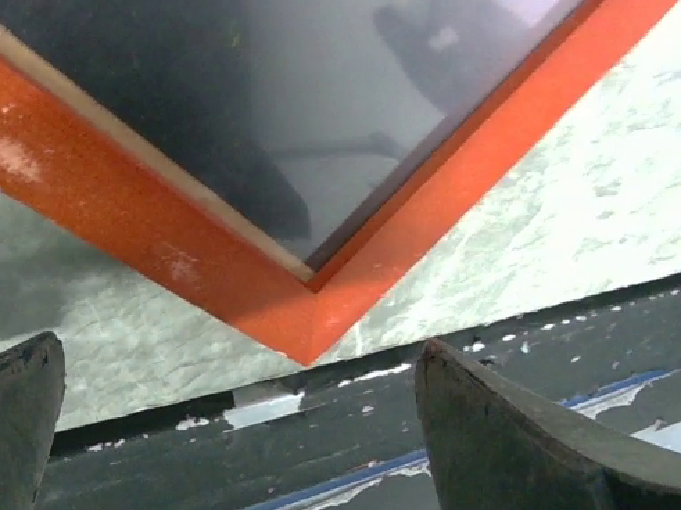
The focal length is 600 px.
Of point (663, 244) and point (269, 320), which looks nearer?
point (269, 320)

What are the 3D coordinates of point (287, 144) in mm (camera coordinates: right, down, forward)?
(-14, -29, 157)

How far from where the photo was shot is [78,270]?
0.145 metres

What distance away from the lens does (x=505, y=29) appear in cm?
17.2

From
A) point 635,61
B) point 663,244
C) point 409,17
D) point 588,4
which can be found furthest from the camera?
point 663,244

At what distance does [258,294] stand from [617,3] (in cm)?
12.9

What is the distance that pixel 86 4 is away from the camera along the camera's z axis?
11.5 centimetres

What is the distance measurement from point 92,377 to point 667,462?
5.59 inches

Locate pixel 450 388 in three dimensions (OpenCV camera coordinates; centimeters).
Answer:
(2.2, 2.7, 12.5)

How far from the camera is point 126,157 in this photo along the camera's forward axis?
0.129 meters

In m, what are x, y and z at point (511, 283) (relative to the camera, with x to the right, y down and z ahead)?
(0.065, 0.011, 0.241)

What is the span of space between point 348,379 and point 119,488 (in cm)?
9.0

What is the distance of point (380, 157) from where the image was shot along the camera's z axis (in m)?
0.175

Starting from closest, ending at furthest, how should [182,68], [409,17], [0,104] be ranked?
[0,104]
[182,68]
[409,17]

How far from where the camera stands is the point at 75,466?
0.586 ft

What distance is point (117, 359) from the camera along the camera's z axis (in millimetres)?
166

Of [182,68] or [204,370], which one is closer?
[182,68]

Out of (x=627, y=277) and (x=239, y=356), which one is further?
(x=627, y=277)

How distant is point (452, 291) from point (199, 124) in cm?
12.2

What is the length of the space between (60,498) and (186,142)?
0.415ft

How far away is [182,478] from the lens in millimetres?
207

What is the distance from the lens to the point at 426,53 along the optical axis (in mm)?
163

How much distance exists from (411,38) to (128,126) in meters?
0.075
